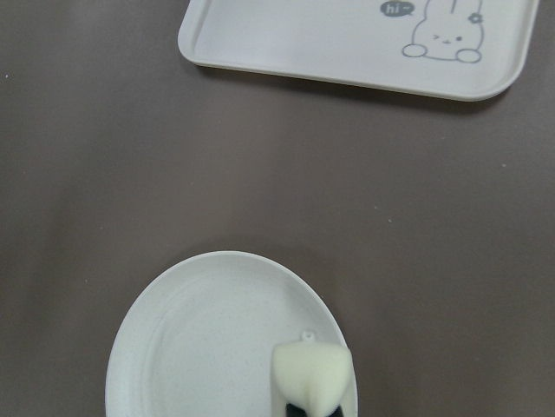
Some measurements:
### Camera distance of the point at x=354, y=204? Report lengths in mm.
Approximately 316 millimetres

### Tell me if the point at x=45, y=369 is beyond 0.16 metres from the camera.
Yep

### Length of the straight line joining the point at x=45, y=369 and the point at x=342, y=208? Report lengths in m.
Approximately 0.313 metres

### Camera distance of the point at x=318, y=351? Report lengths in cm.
Approximately 15.6 centimetres

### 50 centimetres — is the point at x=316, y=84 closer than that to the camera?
Yep

